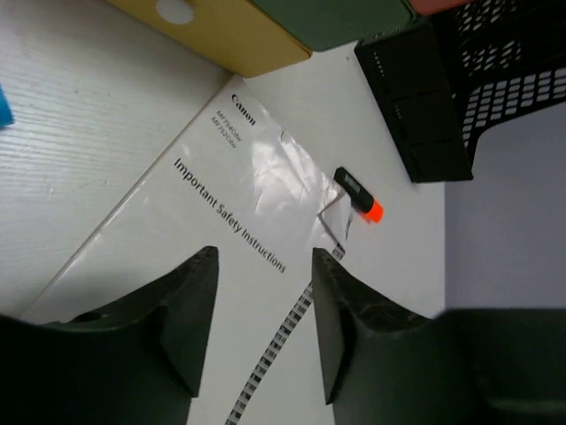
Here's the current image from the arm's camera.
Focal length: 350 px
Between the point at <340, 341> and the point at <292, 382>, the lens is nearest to the point at <340, 341>.
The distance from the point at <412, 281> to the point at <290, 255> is 35.8 cm.
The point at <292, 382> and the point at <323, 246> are 14.5 cm apart.
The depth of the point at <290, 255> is 31.3 cm.
